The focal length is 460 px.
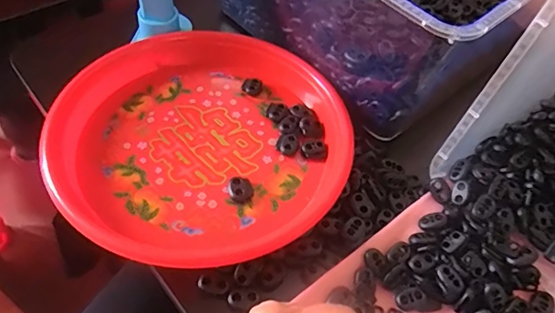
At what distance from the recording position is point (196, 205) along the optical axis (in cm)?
34.8

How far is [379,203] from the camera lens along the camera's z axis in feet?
1.20

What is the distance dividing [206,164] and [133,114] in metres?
0.08

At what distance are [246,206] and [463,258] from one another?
0.16 m

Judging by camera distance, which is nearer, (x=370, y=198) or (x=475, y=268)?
(x=475, y=268)

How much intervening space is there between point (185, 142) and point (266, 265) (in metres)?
0.13

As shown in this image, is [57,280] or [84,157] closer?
[84,157]

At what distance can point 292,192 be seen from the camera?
362mm

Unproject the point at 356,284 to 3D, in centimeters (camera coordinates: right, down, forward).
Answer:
(5.6, 9.0, 32.4)

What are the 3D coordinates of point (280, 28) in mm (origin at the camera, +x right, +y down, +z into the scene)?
(3, -120, 427)

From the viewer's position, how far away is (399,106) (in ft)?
1.25

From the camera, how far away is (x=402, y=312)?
1.056 feet

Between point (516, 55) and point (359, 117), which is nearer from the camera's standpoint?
point (516, 55)

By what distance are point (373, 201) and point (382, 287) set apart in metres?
0.07

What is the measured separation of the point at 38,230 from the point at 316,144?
0.95m

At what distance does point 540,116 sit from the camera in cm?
37.4

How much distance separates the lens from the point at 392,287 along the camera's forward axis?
0.33 metres

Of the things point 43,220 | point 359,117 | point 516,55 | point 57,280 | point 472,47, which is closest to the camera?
point 516,55

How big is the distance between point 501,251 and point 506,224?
0.02 m

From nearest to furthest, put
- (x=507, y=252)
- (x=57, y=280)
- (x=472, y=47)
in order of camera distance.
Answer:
(x=507, y=252) → (x=472, y=47) → (x=57, y=280)

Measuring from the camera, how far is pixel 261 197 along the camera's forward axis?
0.36 m

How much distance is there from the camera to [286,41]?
435 millimetres

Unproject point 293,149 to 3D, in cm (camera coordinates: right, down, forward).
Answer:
(1.3, -0.6, 38.2)
